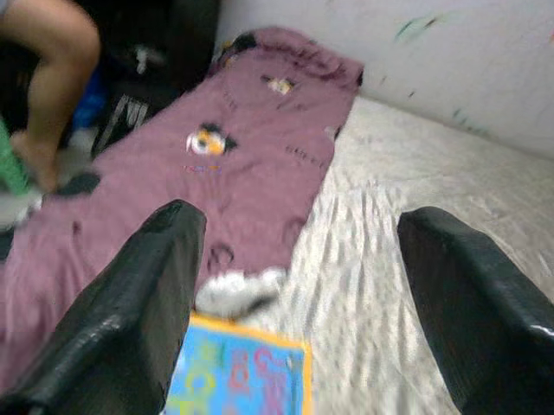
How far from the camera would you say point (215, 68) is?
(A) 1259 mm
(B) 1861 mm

(A)

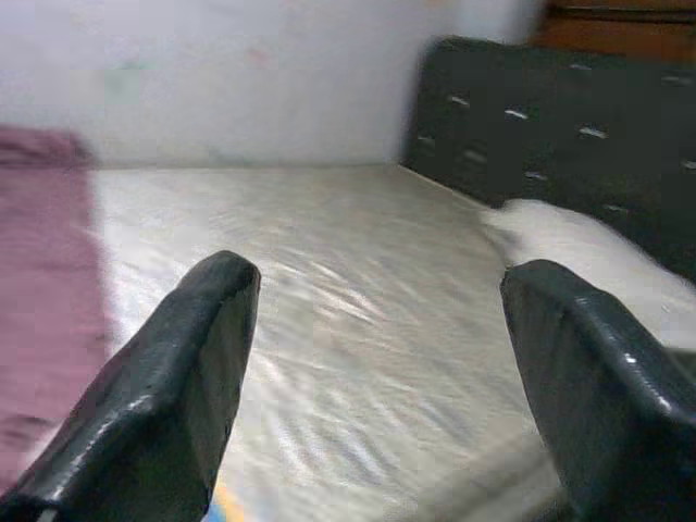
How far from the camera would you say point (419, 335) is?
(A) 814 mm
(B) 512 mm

(A)

